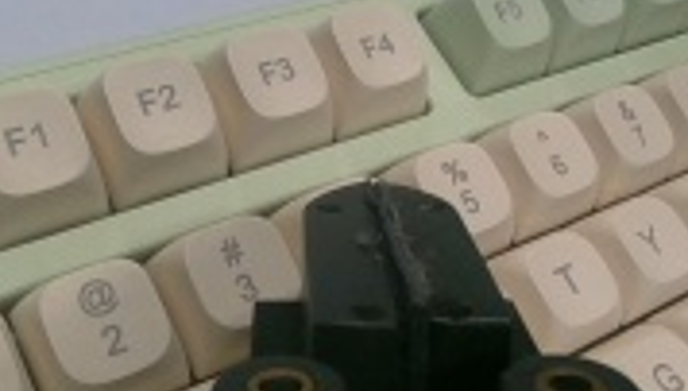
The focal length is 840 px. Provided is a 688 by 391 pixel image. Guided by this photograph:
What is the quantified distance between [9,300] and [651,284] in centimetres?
9.5

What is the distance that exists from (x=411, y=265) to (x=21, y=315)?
0.159 ft

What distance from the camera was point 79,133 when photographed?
0.109 meters

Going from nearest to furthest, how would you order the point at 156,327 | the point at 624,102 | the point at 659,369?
the point at 156,327, the point at 659,369, the point at 624,102

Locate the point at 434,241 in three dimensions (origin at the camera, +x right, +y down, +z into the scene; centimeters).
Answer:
(0.9, 0.5, 8.9)

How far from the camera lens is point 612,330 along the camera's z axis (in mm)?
132

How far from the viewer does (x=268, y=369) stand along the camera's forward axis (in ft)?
0.235

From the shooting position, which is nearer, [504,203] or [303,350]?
[303,350]

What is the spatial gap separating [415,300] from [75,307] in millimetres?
44

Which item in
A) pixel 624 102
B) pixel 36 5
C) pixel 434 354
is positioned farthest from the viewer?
pixel 36 5

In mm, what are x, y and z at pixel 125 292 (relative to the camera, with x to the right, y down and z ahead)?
(-27, 12, 101)

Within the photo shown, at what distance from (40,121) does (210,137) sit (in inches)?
0.90

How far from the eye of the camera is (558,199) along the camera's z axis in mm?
133

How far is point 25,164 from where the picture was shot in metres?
0.105

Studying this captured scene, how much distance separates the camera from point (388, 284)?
0.084m

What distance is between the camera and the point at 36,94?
109 millimetres

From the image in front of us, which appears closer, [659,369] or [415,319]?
[415,319]

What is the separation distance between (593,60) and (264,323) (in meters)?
0.101

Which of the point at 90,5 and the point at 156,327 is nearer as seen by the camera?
the point at 156,327

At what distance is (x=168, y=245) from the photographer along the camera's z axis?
109 millimetres

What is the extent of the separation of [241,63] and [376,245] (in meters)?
0.045

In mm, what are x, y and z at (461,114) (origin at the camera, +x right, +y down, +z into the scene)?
(20, -14, 145)

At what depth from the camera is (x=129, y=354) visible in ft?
0.322
